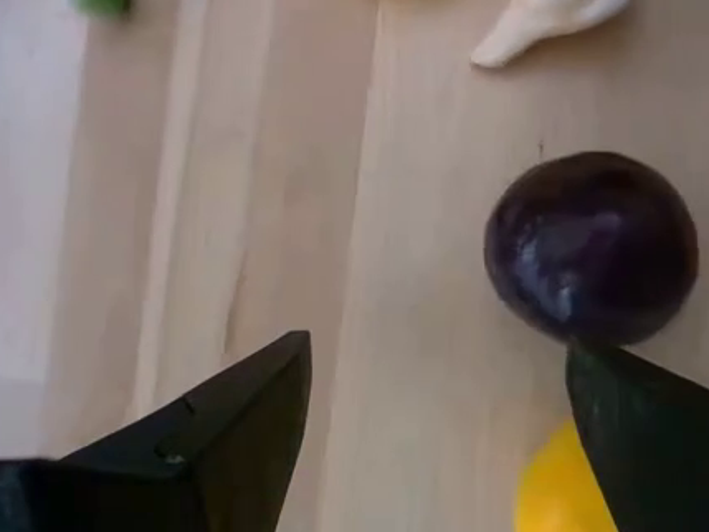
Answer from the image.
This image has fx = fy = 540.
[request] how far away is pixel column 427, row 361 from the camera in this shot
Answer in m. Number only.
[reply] 0.217
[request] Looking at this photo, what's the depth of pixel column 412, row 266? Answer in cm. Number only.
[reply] 21.9
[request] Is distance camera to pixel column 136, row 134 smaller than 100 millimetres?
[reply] no
